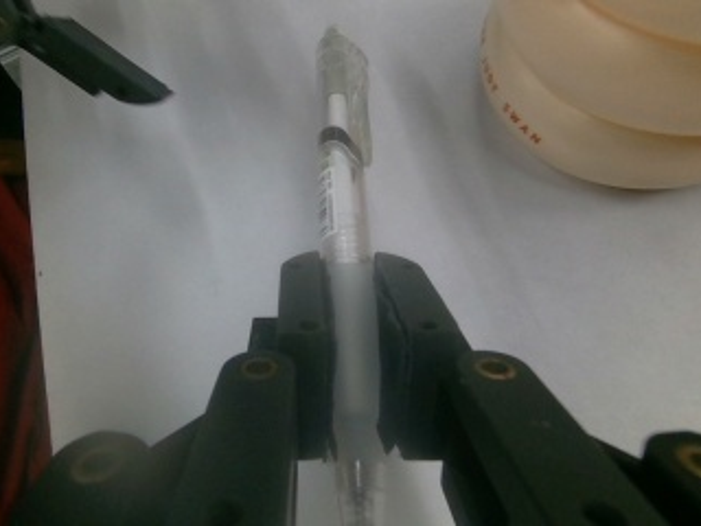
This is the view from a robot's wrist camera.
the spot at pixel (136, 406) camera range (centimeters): 16.9
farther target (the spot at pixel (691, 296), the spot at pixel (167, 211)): spot at pixel (167, 211)
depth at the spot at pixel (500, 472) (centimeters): 5.4
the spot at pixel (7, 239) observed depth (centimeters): 28.2
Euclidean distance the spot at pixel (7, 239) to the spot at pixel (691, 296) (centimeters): 34.8
